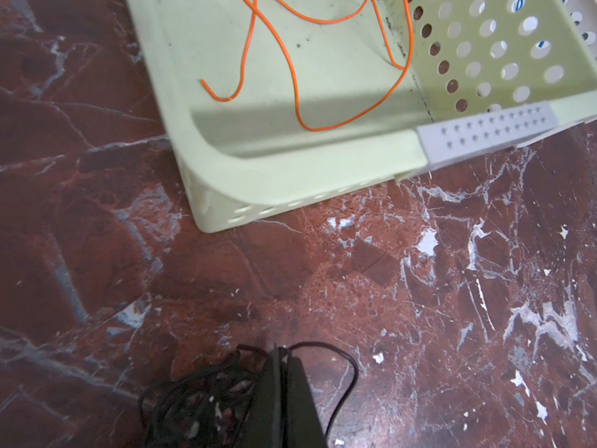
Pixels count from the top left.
- How far back from the lens is point <392, 404>?
- About 15.0 cm
- So which is further, point <9, 228> or point <438, 441>?
- Point <438, 441>
- Kindly provide the distance between point <89, 103> and point <21, 271>.
- About 7.6 cm
